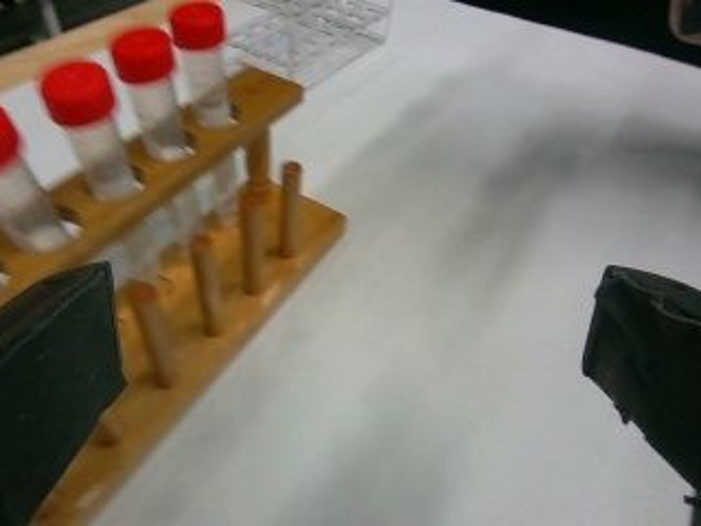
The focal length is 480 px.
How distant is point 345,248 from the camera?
0.28m

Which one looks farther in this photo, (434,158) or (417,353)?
(434,158)

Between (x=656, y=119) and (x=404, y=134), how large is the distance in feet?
0.71

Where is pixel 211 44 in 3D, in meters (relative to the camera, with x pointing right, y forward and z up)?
(-0.052, 0.173, 0.081)

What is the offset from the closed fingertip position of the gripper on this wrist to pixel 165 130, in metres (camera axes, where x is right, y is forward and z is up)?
(-0.069, 0.060, 0.058)

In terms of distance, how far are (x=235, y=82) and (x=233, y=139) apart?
4.7 cm

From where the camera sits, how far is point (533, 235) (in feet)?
1.00

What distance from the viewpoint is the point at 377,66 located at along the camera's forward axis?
1.440ft

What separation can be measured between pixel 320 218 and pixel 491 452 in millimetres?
147

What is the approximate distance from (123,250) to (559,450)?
204 millimetres

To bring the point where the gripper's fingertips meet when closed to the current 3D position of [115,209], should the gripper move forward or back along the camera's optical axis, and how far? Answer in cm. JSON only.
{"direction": "forward", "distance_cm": 4.9}

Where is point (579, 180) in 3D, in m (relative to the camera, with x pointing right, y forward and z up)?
(0.159, 0.348, 0.058)

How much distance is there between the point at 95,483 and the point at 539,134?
0.37m

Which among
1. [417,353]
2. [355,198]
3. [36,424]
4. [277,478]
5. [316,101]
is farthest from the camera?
[316,101]

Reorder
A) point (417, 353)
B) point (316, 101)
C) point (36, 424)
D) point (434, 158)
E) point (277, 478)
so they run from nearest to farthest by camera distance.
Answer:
1. point (36, 424)
2. point (277, 478)
3. point (417, 353)
4. point (434, 158)
5. point (316, 101)

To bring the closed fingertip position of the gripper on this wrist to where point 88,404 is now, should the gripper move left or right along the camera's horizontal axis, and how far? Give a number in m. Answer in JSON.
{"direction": "left", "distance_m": 0.041}

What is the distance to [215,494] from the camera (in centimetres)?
18.5

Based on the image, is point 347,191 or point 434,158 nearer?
point 347,191

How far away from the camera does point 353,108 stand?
388mm

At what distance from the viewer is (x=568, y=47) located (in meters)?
0.50

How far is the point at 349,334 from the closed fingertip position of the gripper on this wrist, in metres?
0.13

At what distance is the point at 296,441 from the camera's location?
0.20 m

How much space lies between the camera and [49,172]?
29.9 cm

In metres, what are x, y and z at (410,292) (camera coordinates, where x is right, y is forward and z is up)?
(0.032, 0.265, -0.016)

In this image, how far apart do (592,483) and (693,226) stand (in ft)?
0.67

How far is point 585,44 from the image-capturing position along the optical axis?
0.51 metres

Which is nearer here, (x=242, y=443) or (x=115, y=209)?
(x=115, y=209)
